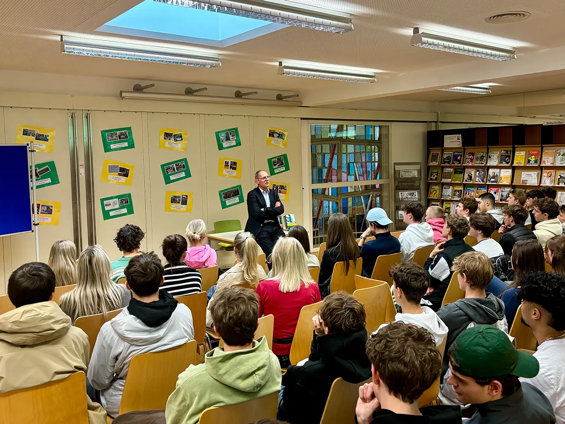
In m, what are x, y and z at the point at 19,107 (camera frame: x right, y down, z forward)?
(-3.38, -1.34, 6.63)

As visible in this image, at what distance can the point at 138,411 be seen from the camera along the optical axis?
8.26ft

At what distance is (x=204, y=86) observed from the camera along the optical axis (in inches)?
318

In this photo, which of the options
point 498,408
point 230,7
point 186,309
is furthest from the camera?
point 230,7

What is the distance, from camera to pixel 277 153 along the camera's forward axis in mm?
9018

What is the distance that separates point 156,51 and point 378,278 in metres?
3.33

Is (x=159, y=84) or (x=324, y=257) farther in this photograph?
(x=159, y=84)

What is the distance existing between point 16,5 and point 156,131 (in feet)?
12.7

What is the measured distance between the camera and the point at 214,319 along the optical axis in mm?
2191

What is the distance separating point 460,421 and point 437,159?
10.2 metres

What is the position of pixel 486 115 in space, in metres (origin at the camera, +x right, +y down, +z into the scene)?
(4.33, -2.06, 10.41)

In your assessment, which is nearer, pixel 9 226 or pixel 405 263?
pixel 405 263

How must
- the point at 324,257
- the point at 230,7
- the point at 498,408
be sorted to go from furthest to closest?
1. the point at 324,257
2. the point at 230,7
3. the point at 498,408

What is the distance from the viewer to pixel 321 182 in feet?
32.8

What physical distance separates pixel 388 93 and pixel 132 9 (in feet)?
13.4

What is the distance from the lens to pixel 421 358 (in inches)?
67.1

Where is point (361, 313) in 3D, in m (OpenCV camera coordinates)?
(0.37, 0.48, 2.32)

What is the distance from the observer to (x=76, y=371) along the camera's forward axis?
246 centimetres

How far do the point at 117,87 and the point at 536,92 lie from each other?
7605 mm

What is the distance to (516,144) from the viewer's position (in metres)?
9.88

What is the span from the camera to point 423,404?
2.50m

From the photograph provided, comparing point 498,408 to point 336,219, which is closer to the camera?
point 498,408

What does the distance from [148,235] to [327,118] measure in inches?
161
